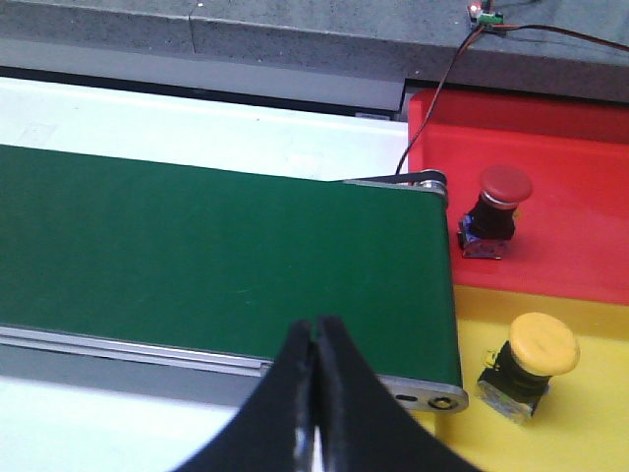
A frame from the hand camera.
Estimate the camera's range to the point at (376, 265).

About 31.3 centimeters.

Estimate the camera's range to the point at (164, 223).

About 33.0 centimeters.

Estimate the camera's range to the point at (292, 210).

About 34.2 centimeters.

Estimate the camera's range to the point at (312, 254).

About 31.7 centimeters.

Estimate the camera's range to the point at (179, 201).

About 34.4 centimeters.

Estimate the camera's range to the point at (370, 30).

About 47.3 centimeters.

